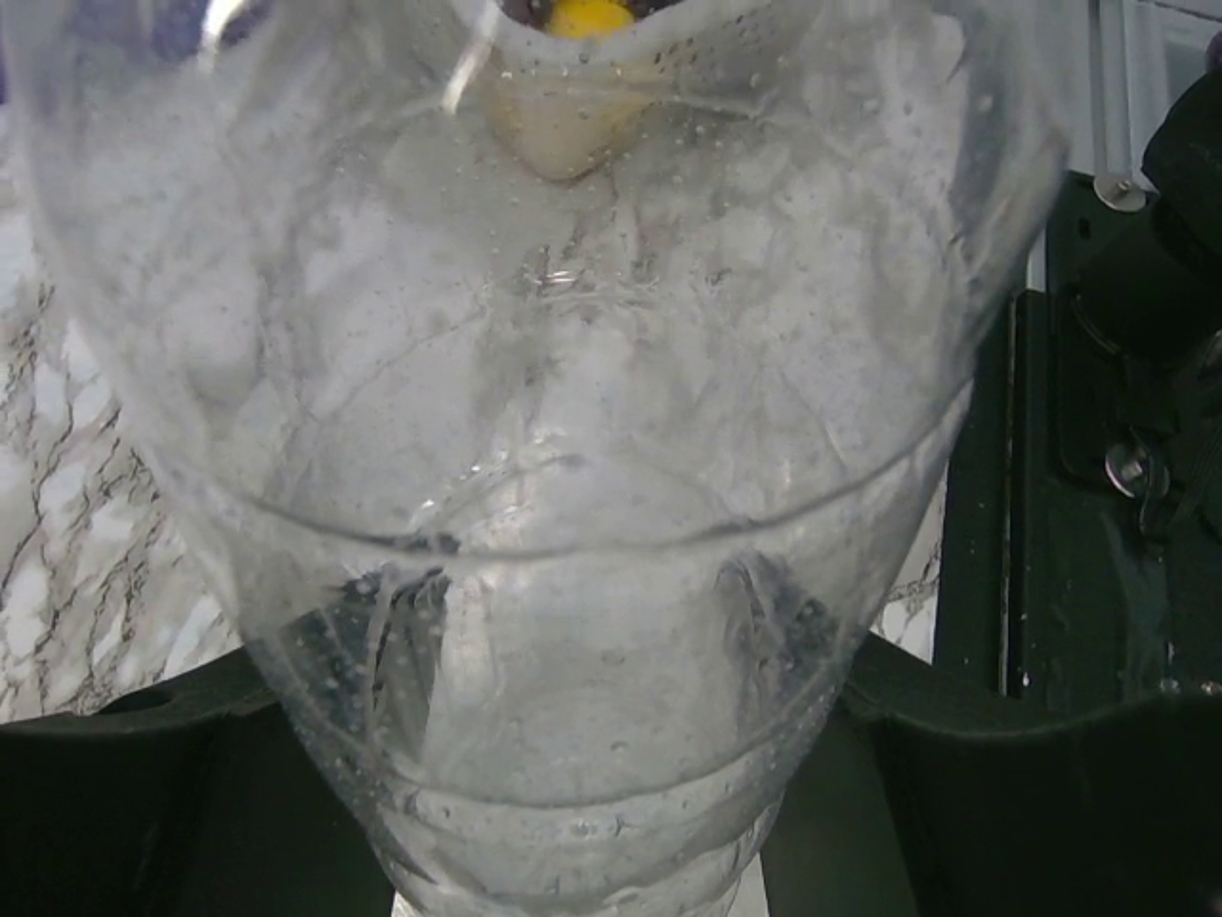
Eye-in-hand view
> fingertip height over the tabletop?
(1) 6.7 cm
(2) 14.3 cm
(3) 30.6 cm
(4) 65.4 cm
2
